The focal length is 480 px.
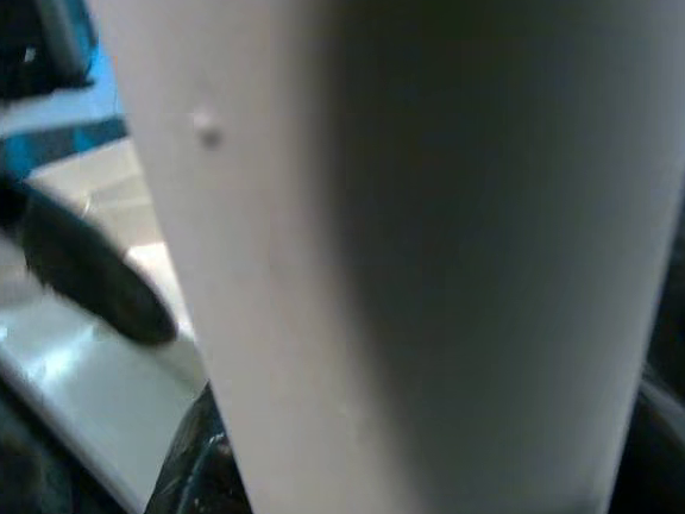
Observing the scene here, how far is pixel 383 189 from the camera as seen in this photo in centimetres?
3.9

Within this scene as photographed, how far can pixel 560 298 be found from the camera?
0.047 m

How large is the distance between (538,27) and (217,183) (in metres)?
0.029

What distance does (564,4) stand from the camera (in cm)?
3.4

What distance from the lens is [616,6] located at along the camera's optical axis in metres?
0.036

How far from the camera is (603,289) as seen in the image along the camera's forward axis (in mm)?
48

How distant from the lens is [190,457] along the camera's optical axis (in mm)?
63

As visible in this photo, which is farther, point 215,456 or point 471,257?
point 215,456

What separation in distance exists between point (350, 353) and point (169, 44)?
0.032 metres

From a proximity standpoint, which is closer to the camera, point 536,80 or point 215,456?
point 536,80

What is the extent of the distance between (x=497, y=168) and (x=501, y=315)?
15mm

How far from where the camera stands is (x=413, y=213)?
0.040 meters

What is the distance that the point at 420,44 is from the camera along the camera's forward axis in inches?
1.35

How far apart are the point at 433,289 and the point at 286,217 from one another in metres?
0.015

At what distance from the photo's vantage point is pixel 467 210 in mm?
40

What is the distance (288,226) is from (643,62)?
0.108 ft

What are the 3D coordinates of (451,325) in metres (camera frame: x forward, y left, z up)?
(0.045, -0.010, -0.006)

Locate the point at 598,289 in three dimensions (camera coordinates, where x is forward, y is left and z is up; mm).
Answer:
(48, -26, -3)

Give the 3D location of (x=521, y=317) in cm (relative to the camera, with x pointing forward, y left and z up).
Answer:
(4.6, -1.7, -0.6)
